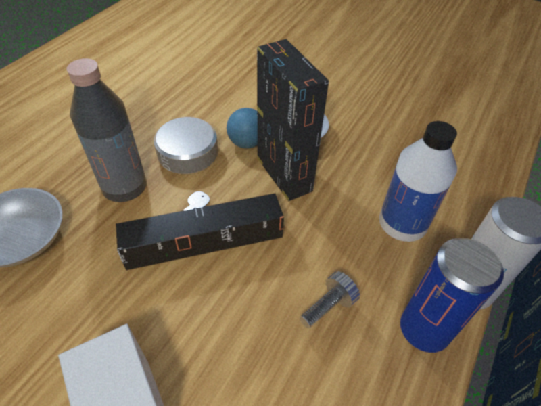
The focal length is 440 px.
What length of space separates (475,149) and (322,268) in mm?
314

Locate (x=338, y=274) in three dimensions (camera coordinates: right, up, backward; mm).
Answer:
(72, -75, -463)

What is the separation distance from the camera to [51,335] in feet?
1.473

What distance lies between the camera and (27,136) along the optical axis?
0.638 meters

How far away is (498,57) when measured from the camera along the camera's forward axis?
0.795 metres

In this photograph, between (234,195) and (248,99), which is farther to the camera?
(248,99)

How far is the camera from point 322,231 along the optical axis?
540 mm

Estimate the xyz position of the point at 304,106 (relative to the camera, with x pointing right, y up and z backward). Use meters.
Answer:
(0.036, 0.100, -0.457)

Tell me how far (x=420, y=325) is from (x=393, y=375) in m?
0.059

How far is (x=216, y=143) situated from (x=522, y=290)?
1181mm

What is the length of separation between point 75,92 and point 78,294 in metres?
0.216

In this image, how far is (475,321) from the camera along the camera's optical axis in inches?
18.44

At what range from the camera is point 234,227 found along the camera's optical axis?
491 millimetres

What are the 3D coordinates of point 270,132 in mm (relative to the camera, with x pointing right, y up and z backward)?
(0, 86, -540)

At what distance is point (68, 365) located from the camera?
1.122 feet

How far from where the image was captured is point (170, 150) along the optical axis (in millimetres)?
575

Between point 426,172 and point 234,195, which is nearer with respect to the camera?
point 426,172

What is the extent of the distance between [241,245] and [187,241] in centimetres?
6.8

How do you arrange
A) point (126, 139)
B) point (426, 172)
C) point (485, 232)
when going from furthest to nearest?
point (126, 139), point (426, 172), point (485, 232)

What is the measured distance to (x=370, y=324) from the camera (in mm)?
464

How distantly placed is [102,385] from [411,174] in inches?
13.62

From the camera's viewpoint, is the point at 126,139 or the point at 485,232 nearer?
the point at 485,232

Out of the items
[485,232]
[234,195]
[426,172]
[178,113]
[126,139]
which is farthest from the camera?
[178,113]
